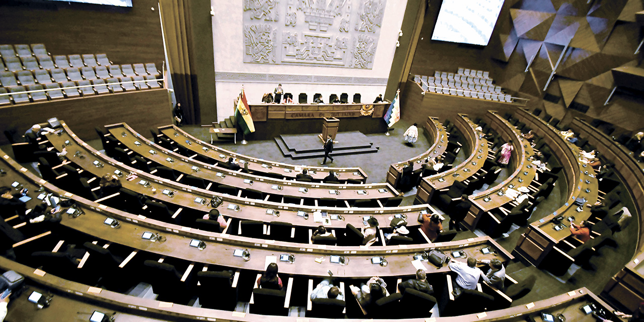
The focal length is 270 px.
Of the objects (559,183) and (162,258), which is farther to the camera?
(559,183)

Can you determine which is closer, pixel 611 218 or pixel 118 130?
pixel 611 218

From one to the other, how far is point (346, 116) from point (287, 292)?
8.46 m

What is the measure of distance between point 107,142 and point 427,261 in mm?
7935

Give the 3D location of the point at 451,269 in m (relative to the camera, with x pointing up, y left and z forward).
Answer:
(-1.65, -1.96, 4.03)

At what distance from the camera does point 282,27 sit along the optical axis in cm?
1059

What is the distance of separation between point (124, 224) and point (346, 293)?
350 cm

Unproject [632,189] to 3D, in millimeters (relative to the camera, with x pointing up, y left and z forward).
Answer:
(-812, -8702, 7461)

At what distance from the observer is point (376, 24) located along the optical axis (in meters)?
12.0

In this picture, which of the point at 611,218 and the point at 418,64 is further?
the point at 418,64

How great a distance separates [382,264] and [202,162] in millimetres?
4786

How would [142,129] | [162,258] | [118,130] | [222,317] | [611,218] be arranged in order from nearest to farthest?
[222,317] < [162,258] < [611,218] < [118,130] < [142,129]

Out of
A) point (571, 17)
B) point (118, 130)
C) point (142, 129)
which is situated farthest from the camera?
point (571, 17)

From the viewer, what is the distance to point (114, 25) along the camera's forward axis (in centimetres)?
866

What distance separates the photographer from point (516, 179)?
7246 mm

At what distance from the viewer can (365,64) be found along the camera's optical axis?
41.7ft

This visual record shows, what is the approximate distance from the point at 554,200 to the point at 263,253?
27.9ft

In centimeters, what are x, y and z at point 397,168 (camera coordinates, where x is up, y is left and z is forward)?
(-21, -221, 777)

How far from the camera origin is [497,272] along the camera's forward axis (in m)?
3.90

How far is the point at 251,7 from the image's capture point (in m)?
9.78

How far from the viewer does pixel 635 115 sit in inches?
388

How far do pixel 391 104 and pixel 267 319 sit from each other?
32.6 feet

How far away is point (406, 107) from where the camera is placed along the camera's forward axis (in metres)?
14.1
